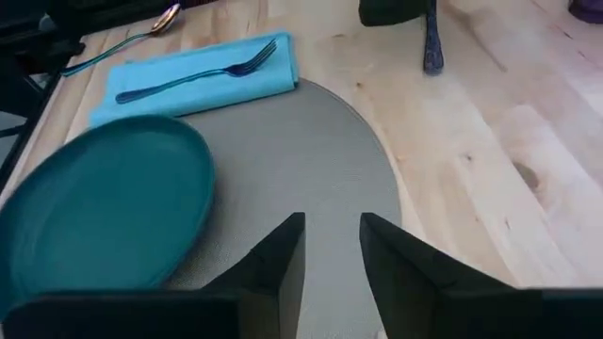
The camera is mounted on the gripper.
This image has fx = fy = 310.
How far does the blue fork at pixel 239,70 sit from the gripper fingertips (cm)? Leave out the unit.
Answer: 29.0
How far in front of the tool tip does the napkin at pixel 217,90 sit along the gripper's axis, ignoring sideways offset (cm)? Leave out the unit.
Answer: 25.0
Estimate the vertical offset, in the tool frame, from the end-effector axis to the napkin at pixel 217,90. (in cm)
Answer: 2.1 up
Say whether the arm needs to shift left or right to align with the napkin at pixel 217,90.
Answer: left
